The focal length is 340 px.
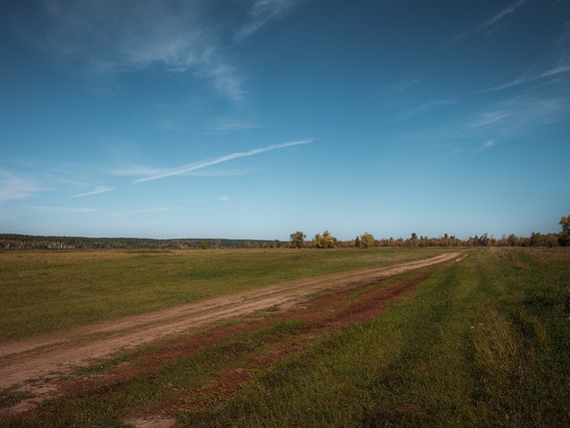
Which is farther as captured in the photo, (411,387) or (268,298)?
(268,298)

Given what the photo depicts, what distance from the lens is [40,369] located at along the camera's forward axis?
10084mm

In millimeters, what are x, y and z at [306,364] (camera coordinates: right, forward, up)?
(565, 9033, -4032)

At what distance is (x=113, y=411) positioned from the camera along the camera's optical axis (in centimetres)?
699

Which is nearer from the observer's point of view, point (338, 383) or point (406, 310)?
point (338, 383)

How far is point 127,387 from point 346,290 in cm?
1815

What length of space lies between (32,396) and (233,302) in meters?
13.2

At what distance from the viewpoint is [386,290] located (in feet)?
75.9

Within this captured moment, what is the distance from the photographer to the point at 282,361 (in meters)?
9.42

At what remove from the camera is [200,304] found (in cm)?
2075

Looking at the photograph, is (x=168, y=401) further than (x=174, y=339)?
No

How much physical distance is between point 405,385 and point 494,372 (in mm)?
1977

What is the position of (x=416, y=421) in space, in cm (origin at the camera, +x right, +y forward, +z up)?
(226, 580, -358)

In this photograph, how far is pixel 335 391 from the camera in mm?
7184

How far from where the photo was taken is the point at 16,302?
2136cm

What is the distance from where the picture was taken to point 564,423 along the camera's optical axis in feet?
17.3

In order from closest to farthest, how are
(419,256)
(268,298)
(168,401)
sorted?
(168,401)
(268,298)
(419,256)

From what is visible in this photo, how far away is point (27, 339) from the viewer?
13.6 m

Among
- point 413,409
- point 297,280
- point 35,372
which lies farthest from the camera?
point 297,280

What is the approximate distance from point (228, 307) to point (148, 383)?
35.8ft

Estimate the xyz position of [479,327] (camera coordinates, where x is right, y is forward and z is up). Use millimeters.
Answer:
(6287, 10879, -3683)

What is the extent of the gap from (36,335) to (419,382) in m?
15.1

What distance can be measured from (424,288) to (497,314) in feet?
33.7
